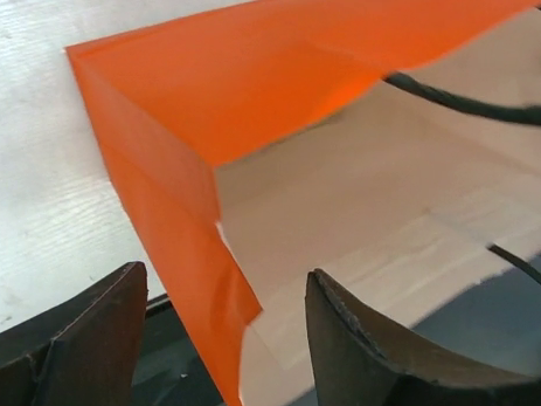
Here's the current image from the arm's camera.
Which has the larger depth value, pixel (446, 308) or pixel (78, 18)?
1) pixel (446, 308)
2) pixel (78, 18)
1) pixel (446, 308)
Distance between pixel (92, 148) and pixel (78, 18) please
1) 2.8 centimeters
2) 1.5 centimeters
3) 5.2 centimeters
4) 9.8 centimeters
4) 9.8 centimeters
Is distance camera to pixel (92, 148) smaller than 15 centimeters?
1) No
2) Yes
1) No
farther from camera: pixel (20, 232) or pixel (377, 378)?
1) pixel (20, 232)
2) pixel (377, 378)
1) pixel (20, 232)
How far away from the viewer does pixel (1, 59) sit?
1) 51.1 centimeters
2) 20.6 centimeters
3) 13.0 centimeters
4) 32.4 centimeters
4) 32.4 centimeters
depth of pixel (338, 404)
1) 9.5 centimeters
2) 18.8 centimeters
1) 9.5 centimeters
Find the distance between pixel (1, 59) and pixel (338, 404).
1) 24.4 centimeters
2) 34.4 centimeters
2) 34.4 centimeters
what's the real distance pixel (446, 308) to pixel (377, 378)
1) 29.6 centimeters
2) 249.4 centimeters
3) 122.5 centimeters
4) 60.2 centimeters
4) 60.2 centimeters
